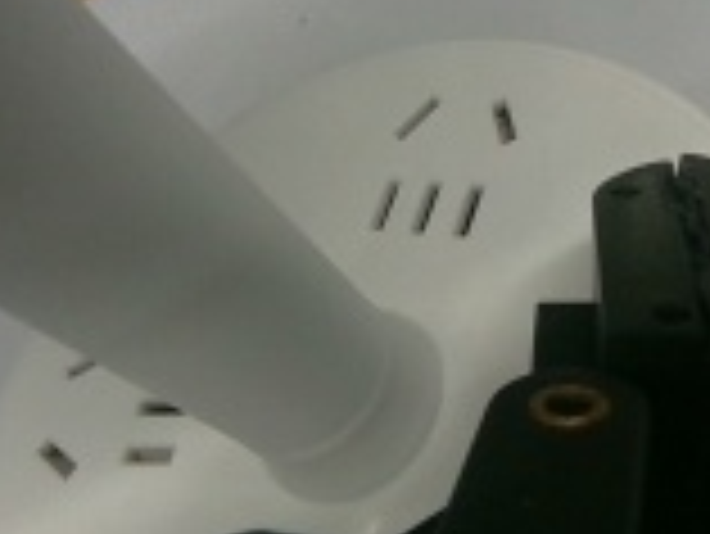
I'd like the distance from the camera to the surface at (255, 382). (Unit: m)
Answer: About 0.100 metres.
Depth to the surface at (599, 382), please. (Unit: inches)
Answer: Somewhere near 2.9 inches.
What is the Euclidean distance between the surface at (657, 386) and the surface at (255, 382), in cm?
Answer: Best guess: 4.2 centimetres.
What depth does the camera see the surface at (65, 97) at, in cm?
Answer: Around 7.5 centimetres.
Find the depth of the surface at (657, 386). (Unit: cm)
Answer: Roughly 7.4 centimetres.
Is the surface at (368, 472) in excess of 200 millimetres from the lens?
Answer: nope
